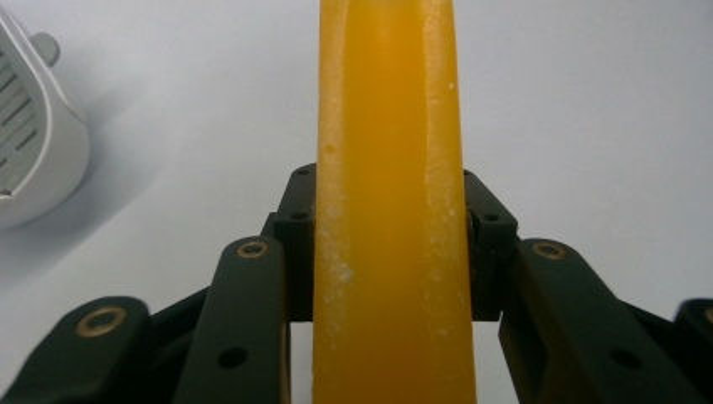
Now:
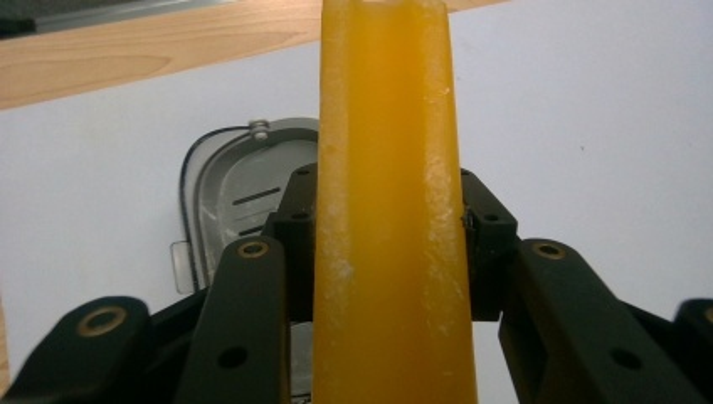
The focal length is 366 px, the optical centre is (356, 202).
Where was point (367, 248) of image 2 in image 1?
moved
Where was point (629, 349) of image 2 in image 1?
on the gripper
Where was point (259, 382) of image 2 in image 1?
on the gripper
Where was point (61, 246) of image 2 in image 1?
out of view
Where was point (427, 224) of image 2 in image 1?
moved
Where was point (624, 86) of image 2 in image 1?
out of view
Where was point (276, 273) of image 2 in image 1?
on the gripper
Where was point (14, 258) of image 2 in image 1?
out of view
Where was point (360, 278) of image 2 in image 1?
moved
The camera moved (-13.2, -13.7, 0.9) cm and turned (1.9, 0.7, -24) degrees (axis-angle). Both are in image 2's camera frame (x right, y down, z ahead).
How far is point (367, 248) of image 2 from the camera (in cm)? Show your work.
In image 1: it moved, so can't triangulate
Depth by eye ≈ 7.8 cm
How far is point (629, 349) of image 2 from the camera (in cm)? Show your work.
In image 1: it moves with the camera, so can't triangulate
Depth by eye ≈ 5.2 cm
